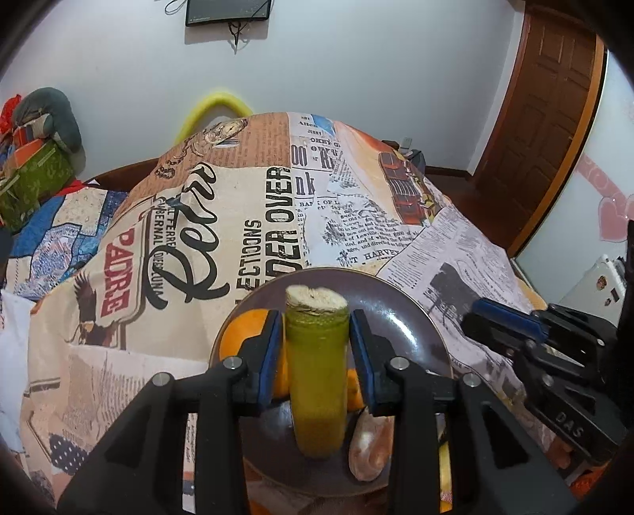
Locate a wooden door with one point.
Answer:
[547,119]

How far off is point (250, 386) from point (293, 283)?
0.471ft

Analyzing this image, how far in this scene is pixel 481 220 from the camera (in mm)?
1534

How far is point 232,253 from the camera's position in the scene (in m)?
0.276

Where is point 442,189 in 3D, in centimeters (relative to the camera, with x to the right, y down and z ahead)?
(97.8, -51.8, 170.1)

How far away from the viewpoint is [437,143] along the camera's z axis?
163.5cm

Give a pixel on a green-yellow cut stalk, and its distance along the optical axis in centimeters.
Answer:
(317,357), 10.4 centimeters

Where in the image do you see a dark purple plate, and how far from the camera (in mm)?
(412, 325), 203 mm

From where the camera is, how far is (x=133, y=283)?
197mm

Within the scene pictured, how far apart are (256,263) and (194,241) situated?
9.6 centimetres

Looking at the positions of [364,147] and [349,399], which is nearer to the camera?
[349,399]

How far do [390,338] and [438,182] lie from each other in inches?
77.26

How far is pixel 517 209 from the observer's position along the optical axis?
1.469 m

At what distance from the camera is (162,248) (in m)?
0.254

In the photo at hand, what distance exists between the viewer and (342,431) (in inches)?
4.73

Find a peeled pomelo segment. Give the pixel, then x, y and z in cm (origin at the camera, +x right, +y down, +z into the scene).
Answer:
(371, 448), at (3.6, 12.9, 12.3)

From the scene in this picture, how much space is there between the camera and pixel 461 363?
0.188m

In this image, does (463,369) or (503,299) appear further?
(503,299)

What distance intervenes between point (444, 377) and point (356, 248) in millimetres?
233

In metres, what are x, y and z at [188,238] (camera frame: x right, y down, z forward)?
(-0.166, -0.022, 0.281)

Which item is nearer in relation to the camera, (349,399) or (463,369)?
(349,399)
